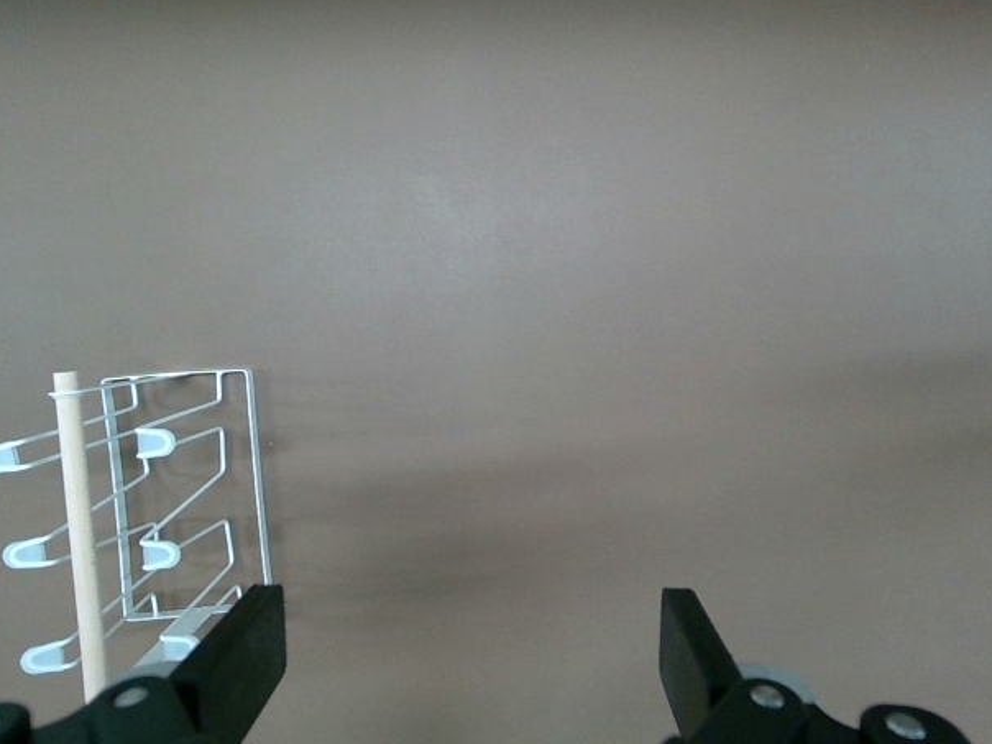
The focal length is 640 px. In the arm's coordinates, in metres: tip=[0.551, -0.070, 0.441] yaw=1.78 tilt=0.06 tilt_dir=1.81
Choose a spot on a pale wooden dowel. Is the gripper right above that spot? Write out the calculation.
Pale wooden dowel: pixel (68, 406)
Spot straight below the gripper: (477, 383)
Gap right in the picture ~ -0.269 m
Gap up in the picture ~ 0.012 m, after correcting for the viewing angle (in raw pixels, the point is below the landing spot)
Picture right, in the arm's axes = (cos(yaw), sin(yaw)) = (cos(1.78), sin(1.78)) = (-0.208, 0.978)
Picture up, in the arm's axes = (-sin(yaw), cos(yaw)) = (-0.978, -0.208)
Move = gap right * picture right + gap up * picture up = -0.269 * (-0.208, 0.978) + 0.012 * (-0.978, -0.208) = (0.044, -0.266) m
Target = tip + move = (0.551, -0.070) + (0.044, -0.266) = (0.595, -0.336) m
Length of the move = sqrt(0.044**2 + (-0.266)**2) = 0.270 m
Lined up (within 0.02 m)? 0.270 >= 0.02, so no
